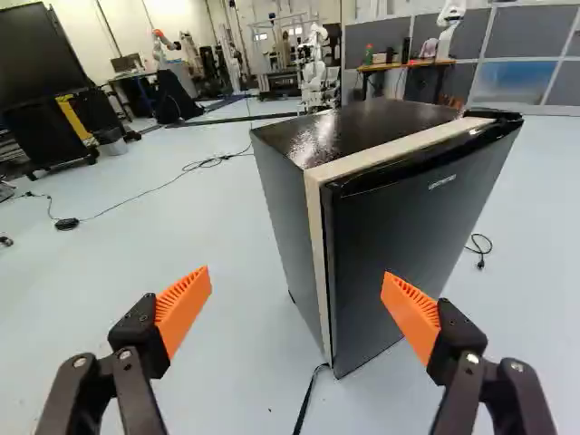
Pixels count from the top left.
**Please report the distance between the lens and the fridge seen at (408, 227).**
0.44m

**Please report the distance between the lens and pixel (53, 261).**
1.54m

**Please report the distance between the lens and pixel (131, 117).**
5.73m

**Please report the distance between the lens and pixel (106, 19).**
4.17m

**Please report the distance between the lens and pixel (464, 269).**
1.10m

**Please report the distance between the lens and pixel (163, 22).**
4.96m

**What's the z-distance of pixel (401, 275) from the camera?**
0.55m

